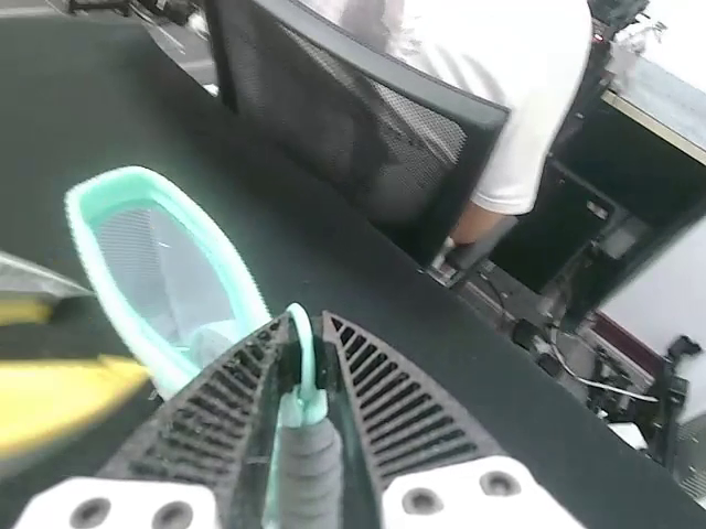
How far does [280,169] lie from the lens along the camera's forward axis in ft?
1.87

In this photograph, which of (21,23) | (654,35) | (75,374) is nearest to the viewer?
(75,374)

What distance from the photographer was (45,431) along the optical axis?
13.1cm

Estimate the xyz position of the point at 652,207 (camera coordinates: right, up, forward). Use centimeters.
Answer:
(99.0, 16.2, 162.9)

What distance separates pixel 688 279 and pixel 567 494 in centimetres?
163.4

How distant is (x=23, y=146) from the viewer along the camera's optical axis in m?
0.46

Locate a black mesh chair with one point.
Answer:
(332, 122)

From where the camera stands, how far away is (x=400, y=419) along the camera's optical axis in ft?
0.30

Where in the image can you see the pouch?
(156, 266)

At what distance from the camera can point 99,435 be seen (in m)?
0.31

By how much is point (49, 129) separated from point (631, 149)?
5.187 ft

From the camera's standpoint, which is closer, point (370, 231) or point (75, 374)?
point (75, 374)

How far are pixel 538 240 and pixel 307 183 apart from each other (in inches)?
57.31

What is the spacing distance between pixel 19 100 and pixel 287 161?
0.27m

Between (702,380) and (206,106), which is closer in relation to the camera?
(206,106)

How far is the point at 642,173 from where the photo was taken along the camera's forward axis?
157.2 cm

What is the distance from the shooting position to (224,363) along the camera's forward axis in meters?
0.11

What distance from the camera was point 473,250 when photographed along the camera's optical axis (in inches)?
33.41

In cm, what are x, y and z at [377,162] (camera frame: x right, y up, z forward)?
(3.8, 11.8, 61.8)
